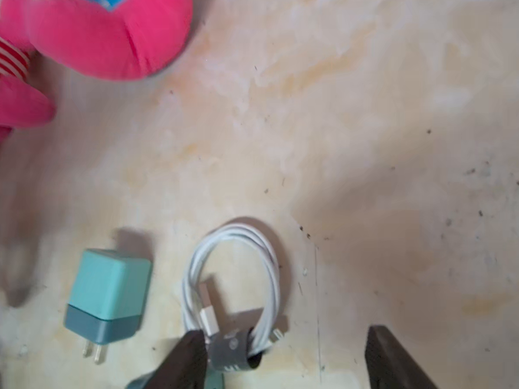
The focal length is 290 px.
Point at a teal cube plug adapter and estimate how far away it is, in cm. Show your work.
Location: (105, 308)
Opposite edges: (70, 296), (141, 316)
Size in the image = sqrt((141 - 70)^2 + (316 - 296)^2) = 74 px
Real size: about 4.5 cm
Distance from the camera = focal length * real size / size in the image = 290 * 4.5 / 74 = 17.6 cm
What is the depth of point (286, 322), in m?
0.152
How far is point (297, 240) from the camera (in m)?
0.157
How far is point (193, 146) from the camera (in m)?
0.201
